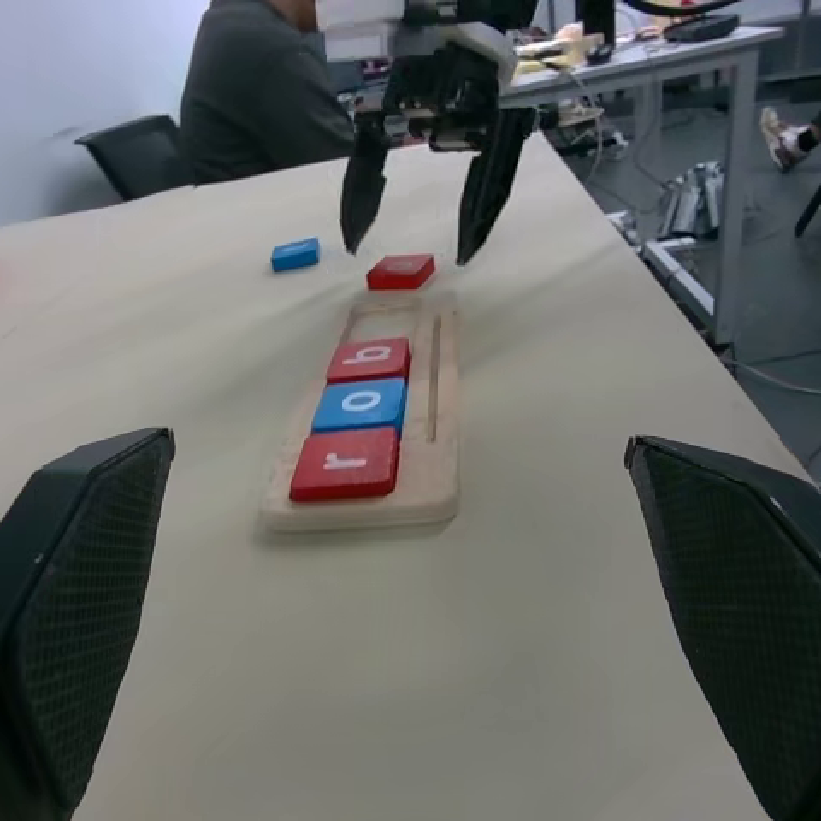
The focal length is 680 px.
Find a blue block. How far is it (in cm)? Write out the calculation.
Pixel: (356, 406)
Endpoints: (318, 405), (404, 405)
Span in the image = 404 - 318 = 86 px
True span ≈ 3.2 cm
Depth = focal length × true span / span in the image = 680 × 3.2 / 86 = 25.3 cm
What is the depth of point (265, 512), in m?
0.213
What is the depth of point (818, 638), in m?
0.063
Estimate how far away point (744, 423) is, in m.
0.211
